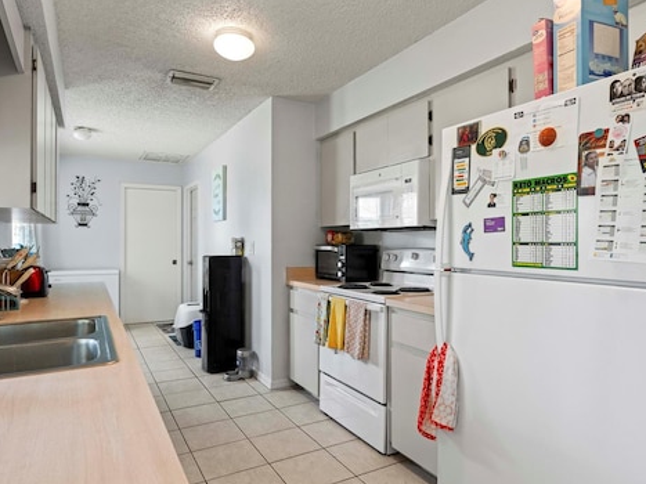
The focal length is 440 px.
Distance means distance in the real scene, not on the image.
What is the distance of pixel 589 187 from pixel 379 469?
1825mm

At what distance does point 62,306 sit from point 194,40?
1.67 metres

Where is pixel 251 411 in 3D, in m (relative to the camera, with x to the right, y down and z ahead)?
(-0.51, 1.19, 3.13)

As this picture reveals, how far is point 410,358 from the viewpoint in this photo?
2.29m

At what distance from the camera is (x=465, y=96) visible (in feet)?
7.81

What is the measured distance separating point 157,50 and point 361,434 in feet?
8.70

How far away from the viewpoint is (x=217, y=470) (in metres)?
2.33

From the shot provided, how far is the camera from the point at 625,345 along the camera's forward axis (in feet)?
3.71

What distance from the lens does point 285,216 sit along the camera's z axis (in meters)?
3.62

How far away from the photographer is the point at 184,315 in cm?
493

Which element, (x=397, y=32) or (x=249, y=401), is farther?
(x=249, y=401)

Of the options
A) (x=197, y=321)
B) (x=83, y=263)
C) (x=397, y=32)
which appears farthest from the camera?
(x=83, y=263)

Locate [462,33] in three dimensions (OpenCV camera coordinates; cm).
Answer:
(73, -109, 231)

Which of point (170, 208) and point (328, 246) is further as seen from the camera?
point (170, 208)

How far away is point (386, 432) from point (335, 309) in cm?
77

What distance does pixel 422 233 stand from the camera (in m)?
3.04

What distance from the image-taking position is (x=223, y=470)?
233 cm

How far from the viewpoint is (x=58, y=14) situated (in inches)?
89.7

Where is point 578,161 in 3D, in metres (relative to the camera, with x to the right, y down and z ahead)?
(0.72, -0.23, 1.24)

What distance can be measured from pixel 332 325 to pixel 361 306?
33cm

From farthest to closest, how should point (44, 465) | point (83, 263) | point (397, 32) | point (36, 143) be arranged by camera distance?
point (83, 263)
point (397, 32)
point (36, 143)
point (44, 465)

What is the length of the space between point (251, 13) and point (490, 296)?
1.85 m

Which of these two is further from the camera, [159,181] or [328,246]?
[159,181]
